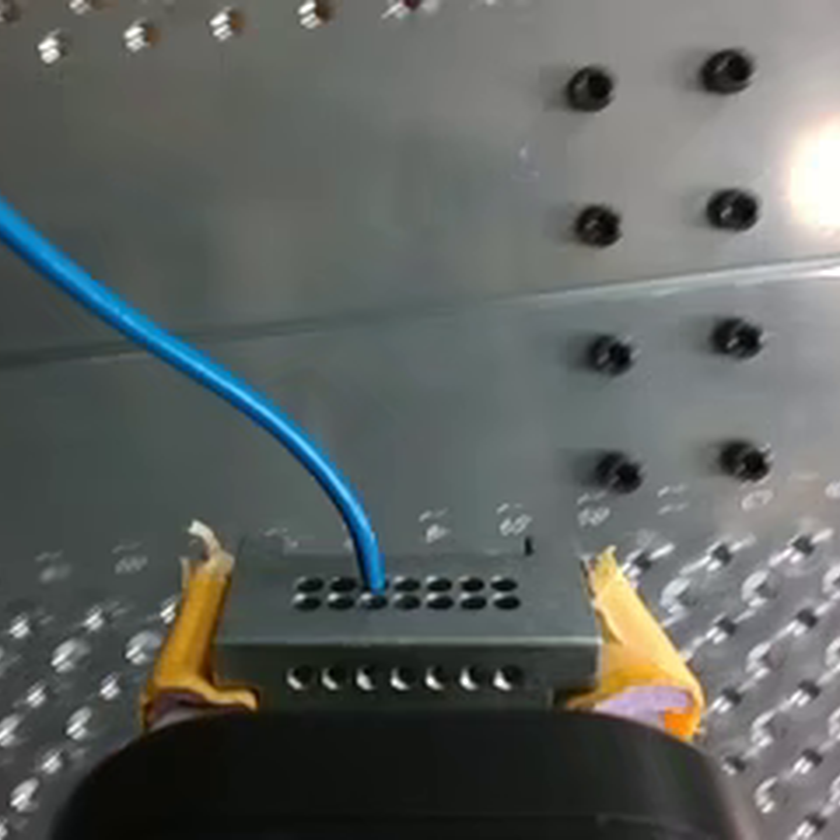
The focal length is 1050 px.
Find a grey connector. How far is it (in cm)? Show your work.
Location: (414, 659)
Endpoints: (223, 620), (597, 640)
Size in the image = sqrt((597 - 223)**2 + (640 - 620)**2) = 375 px
True size ~ 4.0 cm
Distance = focal length * true size / size in the image = 1050 * 4.0 / 375 = 11.2 cm
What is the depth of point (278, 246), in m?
0.249
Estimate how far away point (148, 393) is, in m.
0.260
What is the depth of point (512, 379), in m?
0.256
